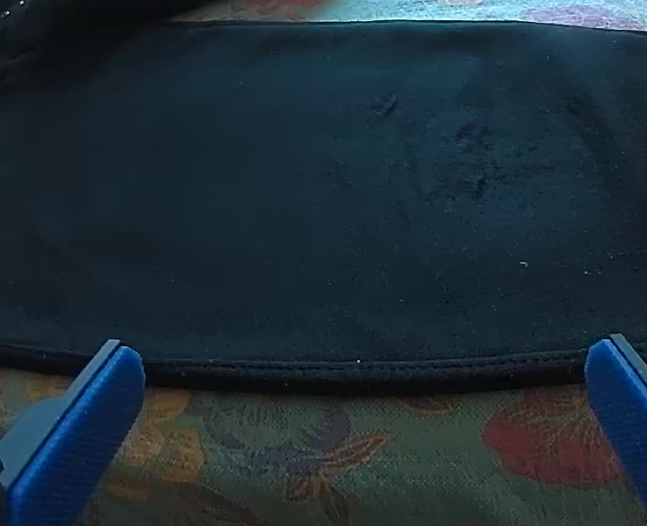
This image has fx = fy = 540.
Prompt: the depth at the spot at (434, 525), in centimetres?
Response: 13.6 centimeters

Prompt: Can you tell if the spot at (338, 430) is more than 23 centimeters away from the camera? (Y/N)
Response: N

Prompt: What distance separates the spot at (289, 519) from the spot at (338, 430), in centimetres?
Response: 3.2 centimeters

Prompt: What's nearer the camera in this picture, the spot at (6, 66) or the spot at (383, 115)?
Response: the spot at (383, 115)

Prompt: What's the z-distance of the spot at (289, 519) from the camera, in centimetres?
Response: 14.7 centimeters

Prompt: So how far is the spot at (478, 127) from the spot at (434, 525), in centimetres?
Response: 13.9 centimeters

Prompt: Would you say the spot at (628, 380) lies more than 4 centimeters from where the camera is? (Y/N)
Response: Y

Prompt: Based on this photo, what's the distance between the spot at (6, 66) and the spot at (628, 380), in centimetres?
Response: 38.3 centimeters

